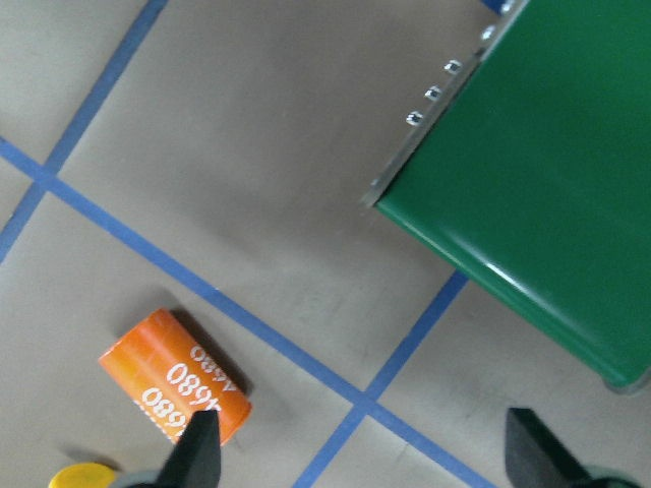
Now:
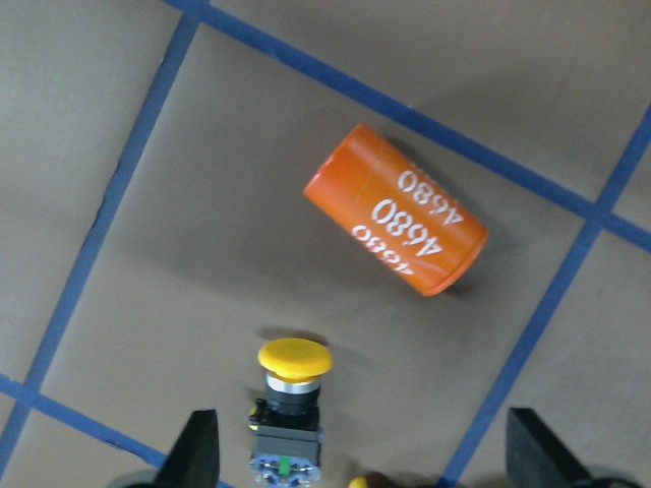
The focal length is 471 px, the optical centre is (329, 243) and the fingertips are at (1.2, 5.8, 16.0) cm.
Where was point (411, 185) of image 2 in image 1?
[179, 377]
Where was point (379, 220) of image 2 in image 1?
[148, 402]
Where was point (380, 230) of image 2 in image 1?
[149, 409]
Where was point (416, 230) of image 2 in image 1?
[176, 416]
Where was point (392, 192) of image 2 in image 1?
[159, 383]
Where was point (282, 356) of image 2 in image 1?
[68, 486]
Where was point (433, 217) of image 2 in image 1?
[193, 406]
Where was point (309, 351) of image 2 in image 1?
[96, 483]
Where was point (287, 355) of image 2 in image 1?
[74, 485]
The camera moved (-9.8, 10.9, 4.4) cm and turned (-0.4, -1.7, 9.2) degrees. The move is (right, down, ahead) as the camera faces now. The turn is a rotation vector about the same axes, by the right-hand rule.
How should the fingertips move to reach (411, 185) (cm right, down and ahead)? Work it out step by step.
In image 1: (179, 377)
Lens distortion: small
Corrected for the turn = (179, 377) rotated by (0.4, 1.7, -9.2) degrees = (217, 393)
Parallax in y = 393 - 185 = 208 px
Pixels from centre = 393 - 243 = 150 px
Depth = (focal length * move down - pixels from centre * move ahead) / parallax = (471 * 10.9 - 150 * 4.4) / 208 = (5133.9 - 660) / 208 = 4473.9 / 208 = 21.5 cm
Right of the camera = (x - centre x) * depth / focal length = (411 - 329) * 21.5 / 471 = 3.7 cm
Down from the camera = (y - centre y) * depth / focal length = (185 - 243) * 21.5 / 471 = -2.6 cm
Offset = (right, down, depth) - fingertips = (3.7, -2.6, 21.5) - (1.2, 5.8, 16.0) = (2.5, -8.4, 5.5) cm
Between the fingers? no
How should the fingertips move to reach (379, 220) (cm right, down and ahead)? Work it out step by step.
In image 1: (148, 402)
Lens distortion: small
Corrected for the turn = (148, 402) rotated by (0.4, 1.7, -9.2) degrees = (191, 422)
Parallax in y = 422 - 220 = 202 px
Pixels from centre = 422 - 243 = 179 px
Depth = (focal length * move down - pixels from centre * move ahead) / parallax = (471 * 10.9 - 179 * 4.4) / 202 = (5133.9 - 787.6) / 202 = 4346.3 / 202 = 21.5 cm
Right of the camera = (x - centre x) * depth / focal length = (379 - 329) * 21.5 / 471 = 2.3 cm
Down from the camera = (y - centre y) * depth / focal length = (220 - 243) * 21.5 / 471 = -1.0 cm
Offset = (right, down, depth) - fingertips = (2.3, -1.0, 21.5) - (1.2, 5.8, 16.0) = (1.1, -6.8, 5.5) cm
Between the fingers? no
